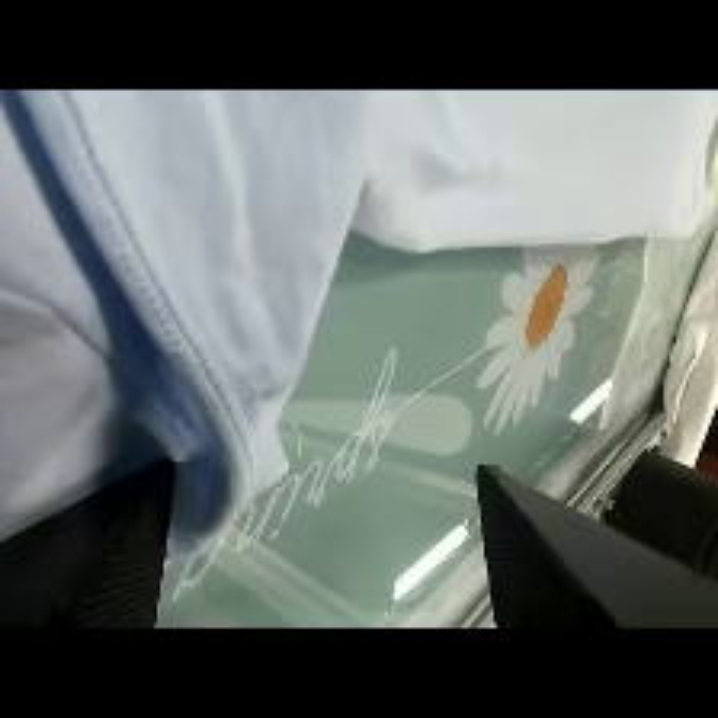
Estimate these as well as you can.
Looking through the camera, point (527, 459) is about 0.427 m away.
A string stretched from point (626, 450) to point (354, 322) would measure 0.433 m.
Looking at point (626, 450) and point (357, 386), what sits nearer the lens is point (357, 386).
Straight-line distance, point (456, 479) to point (373, 415): 0.100 m.
Between point (373, 415) and point (456, 479), the one that comes first in depth is point (373, 415).
The distance from point (357, 386) to point (527, 459) is 0.208 m.
